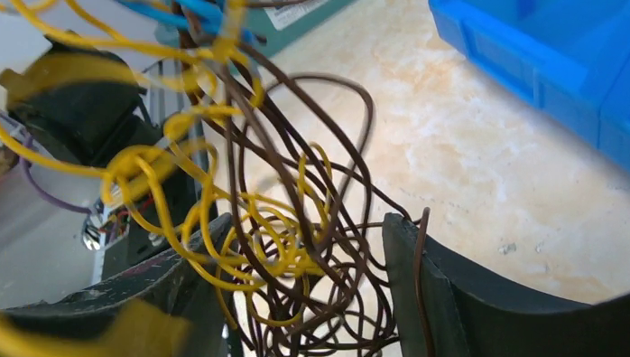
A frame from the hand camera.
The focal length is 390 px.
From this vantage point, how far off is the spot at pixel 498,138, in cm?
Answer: 24.6 centimeters
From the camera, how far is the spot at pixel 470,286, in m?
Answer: 0.079 meters
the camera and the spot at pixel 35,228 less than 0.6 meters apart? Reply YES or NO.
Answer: YES
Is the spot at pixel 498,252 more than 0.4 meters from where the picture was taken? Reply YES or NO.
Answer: NO
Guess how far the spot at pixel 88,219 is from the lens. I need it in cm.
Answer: 42.7 centimeters
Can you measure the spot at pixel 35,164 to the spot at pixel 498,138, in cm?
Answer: 66.1 centimeters
